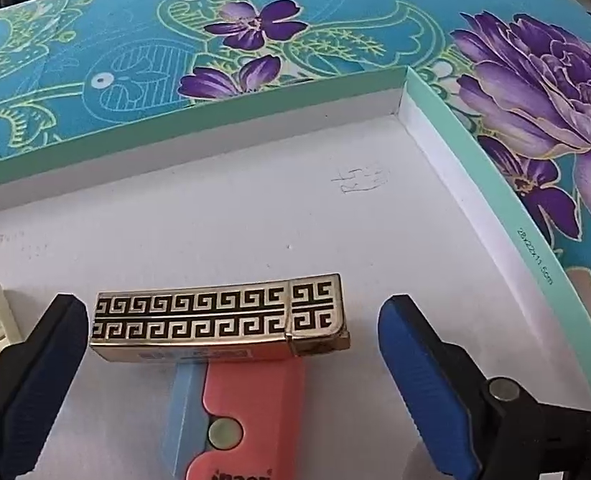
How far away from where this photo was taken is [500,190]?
172mm

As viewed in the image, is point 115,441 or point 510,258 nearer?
point 115,441

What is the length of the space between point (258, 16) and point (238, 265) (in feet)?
0.610

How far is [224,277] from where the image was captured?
177mm

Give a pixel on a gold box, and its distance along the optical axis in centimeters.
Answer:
[222, 325], 12.6 centimeters

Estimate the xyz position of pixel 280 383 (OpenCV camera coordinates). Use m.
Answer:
(-0.004, 0.046, 0.135)

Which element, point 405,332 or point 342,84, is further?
point 342,84

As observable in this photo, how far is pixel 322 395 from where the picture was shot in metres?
0.153

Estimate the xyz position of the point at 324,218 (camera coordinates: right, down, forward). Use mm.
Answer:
(13, -9, 194)

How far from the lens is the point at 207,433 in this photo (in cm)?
12.6

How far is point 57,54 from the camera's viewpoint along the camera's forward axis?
9.79 inches

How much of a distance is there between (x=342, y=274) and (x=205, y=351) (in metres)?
0.072

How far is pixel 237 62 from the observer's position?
0.816 ft

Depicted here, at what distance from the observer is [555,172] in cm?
21.1

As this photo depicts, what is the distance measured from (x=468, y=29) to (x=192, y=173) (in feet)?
0.737

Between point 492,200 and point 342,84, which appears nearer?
point 492,200

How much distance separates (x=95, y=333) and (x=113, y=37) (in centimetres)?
22.2

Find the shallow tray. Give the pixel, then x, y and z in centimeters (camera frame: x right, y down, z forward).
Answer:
(511, 208), at (9.1, -1.1, 16.8)

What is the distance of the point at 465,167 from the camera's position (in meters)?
0.192

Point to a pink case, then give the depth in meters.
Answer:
[250,425], 0.127 meters
